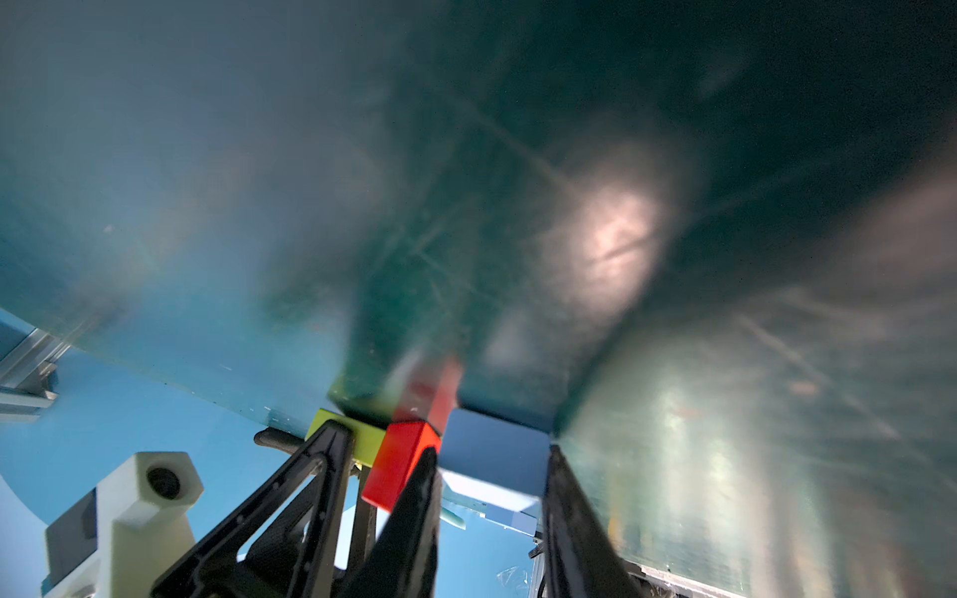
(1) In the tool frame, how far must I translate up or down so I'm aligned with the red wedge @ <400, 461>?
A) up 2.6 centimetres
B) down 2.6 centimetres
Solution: B
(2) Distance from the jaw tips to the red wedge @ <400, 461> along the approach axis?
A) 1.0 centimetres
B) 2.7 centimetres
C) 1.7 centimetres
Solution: B
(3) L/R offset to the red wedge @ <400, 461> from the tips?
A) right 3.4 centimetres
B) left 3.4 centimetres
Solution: B
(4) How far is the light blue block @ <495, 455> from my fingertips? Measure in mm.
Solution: 16 millimetres
